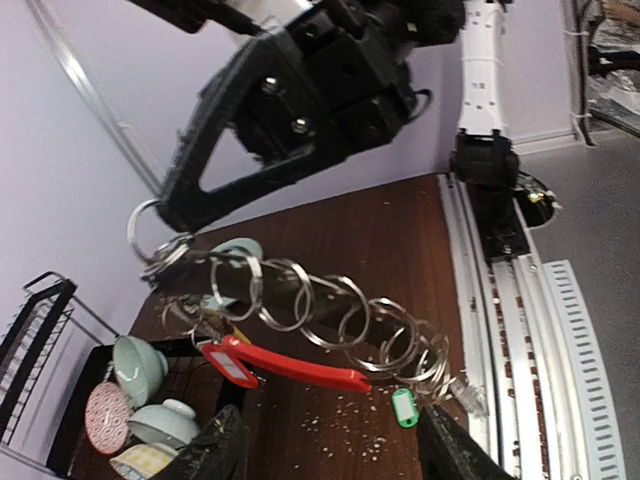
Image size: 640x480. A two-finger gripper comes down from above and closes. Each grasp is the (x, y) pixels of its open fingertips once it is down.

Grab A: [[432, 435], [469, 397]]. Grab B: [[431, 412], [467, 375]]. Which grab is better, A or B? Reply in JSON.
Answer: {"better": "B", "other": "misses"}

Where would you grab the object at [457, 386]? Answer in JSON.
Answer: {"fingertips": [[444, 374], [468, 403]]}

